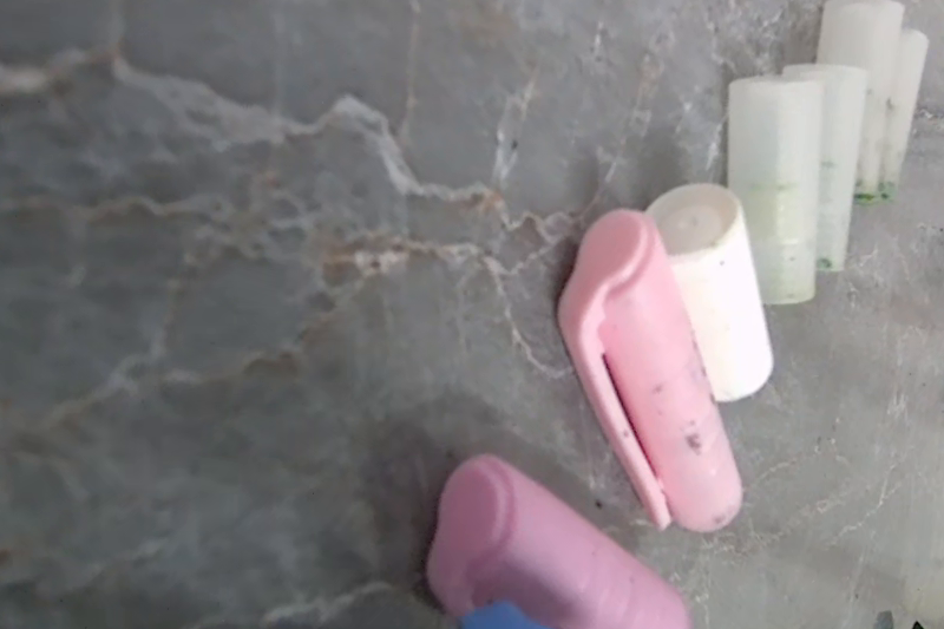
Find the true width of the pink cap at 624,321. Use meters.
About 0.017 meters.
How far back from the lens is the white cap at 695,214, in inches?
Looks like 4.5 inches.
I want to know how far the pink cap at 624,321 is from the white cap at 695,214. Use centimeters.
Close to 2.2 centimeters.
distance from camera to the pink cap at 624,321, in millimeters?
101 millimeters.
